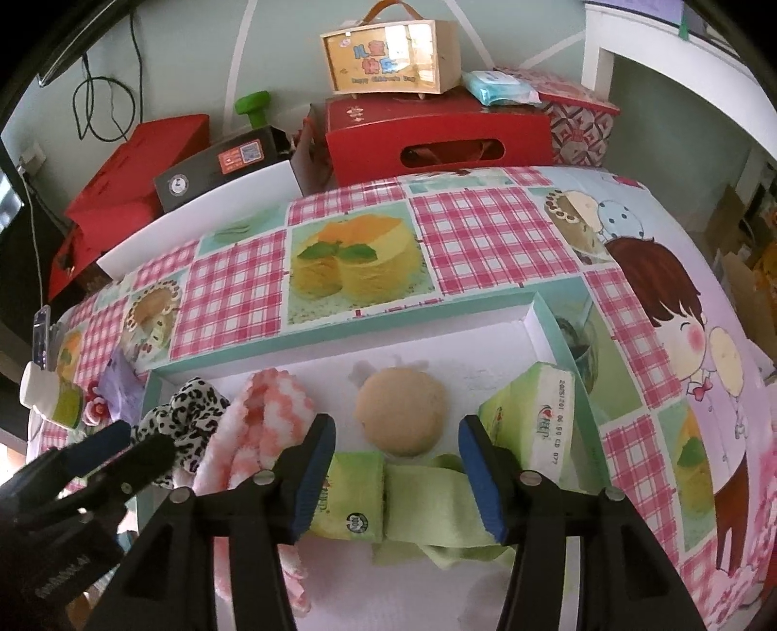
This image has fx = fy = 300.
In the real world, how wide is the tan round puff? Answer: 0.053 m.
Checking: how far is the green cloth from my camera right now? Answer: 0.117 m.
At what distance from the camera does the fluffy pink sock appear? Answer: 0.148 m.
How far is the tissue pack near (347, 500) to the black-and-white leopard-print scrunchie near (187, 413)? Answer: 0.106 m.
